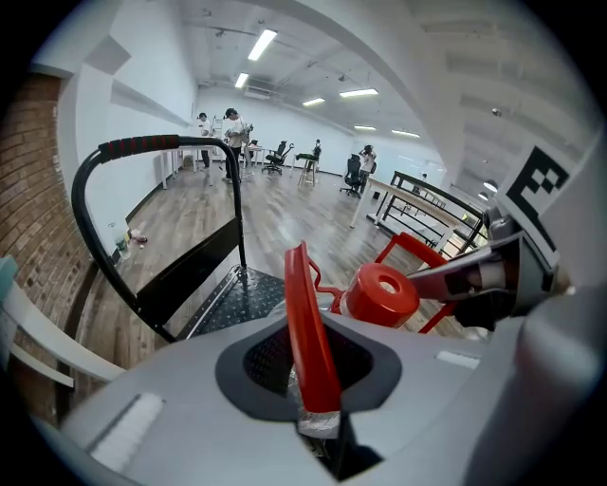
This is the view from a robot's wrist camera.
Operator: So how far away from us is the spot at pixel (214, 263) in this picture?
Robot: The depth is 0.47 m.
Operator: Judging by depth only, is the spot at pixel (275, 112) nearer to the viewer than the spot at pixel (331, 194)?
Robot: no
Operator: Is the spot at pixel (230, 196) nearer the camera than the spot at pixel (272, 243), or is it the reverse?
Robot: the spot at pixel (272, 243)
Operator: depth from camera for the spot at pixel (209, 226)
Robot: Roughly 1.32 m.
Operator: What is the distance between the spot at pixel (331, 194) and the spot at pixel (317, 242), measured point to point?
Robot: 2.42 m
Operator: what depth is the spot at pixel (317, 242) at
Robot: Maybe 1.51 m.
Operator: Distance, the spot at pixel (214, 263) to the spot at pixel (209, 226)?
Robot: It's about 1.10 m.
